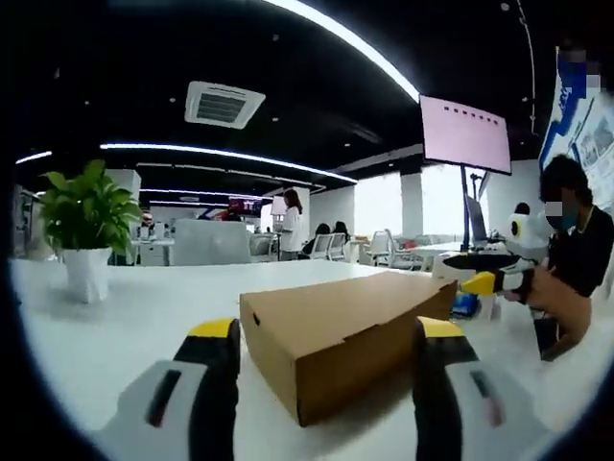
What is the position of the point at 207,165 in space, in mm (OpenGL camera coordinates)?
(-2998, 1755, -4441)

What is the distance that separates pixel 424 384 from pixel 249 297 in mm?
209

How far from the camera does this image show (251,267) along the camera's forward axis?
0.934 metres

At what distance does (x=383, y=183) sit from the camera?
514.0 centimetres

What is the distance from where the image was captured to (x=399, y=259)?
2.810 m

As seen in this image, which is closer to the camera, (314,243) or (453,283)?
(453,283)

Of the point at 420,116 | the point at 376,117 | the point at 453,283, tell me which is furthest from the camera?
the point at 376,117

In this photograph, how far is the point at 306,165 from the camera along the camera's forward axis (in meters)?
4.834

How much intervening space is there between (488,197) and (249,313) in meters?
4.689

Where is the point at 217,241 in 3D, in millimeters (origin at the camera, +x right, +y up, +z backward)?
(-591, -48, -1025)

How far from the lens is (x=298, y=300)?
0.729 feet

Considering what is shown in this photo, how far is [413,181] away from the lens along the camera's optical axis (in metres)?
4.498

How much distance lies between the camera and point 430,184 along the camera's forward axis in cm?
418.4

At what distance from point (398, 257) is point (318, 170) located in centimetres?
318.9

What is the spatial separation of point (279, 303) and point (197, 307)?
0.970 feet

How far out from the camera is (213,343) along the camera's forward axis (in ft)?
0.227

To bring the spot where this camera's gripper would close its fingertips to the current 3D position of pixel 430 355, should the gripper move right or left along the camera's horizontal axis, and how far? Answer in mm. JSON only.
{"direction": "right", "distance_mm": 52}

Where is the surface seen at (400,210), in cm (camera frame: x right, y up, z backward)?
(194.1, 55.0, -473.5)

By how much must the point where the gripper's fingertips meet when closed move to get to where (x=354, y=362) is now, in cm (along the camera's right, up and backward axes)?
(2.8, -5.3, -1.2)

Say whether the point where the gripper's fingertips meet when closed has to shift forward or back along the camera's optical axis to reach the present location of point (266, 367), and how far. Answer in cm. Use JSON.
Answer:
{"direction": "forward", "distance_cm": 3.9}

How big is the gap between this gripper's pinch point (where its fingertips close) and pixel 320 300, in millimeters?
101

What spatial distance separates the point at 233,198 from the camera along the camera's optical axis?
11.149 ft

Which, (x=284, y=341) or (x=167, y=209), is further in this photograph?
(x=167, y=209)

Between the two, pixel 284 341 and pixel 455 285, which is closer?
pixel 284 341

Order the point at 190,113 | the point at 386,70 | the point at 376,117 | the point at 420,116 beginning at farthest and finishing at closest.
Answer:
1. the point at 376,117
2. the point at 190,113
3. the point at 386,70
4. the point at 420,116

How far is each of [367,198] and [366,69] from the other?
153.10 inches

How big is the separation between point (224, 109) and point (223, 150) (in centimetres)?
161.9
